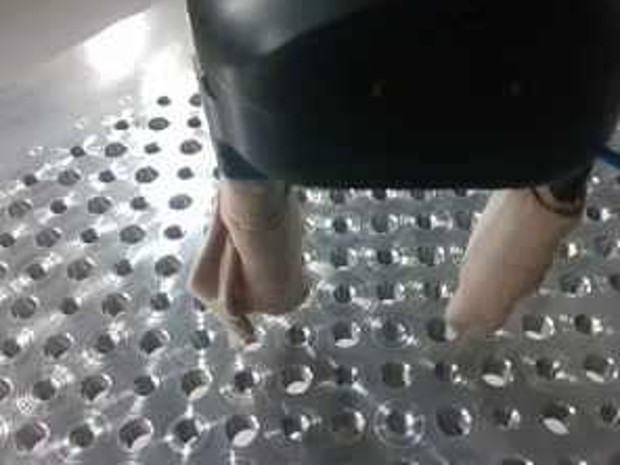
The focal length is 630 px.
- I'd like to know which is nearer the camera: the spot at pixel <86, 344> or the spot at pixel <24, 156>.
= spot at pixel <86, 344>
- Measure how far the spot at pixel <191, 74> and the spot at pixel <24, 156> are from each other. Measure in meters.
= 0.07
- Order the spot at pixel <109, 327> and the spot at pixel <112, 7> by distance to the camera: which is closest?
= spot at pixel <109, 327>
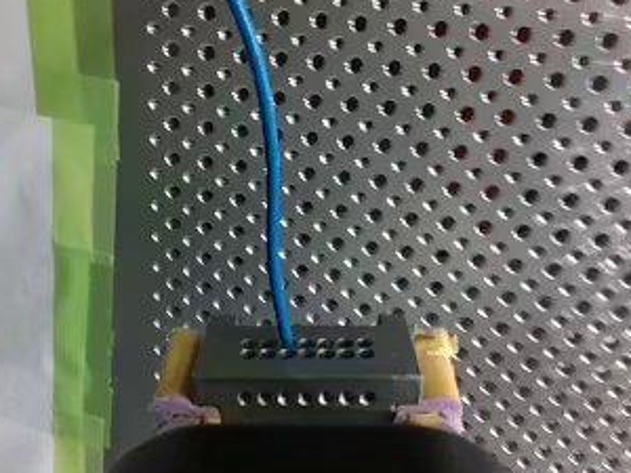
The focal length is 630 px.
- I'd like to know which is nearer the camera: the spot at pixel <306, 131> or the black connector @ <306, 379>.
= black connector @ <306, 379>
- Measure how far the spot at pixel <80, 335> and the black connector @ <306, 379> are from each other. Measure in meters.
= 0.35
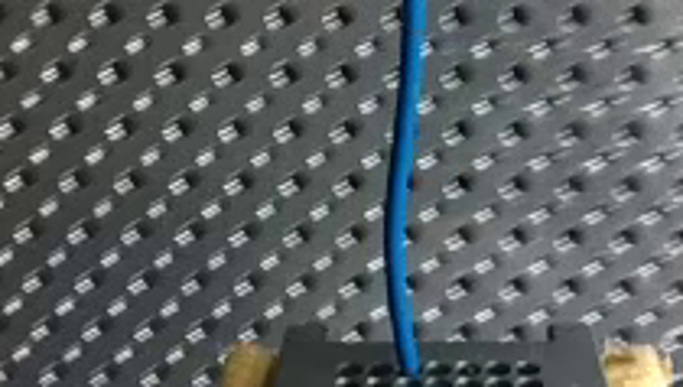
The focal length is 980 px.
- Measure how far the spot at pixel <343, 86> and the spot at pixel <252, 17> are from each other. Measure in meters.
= 0.04
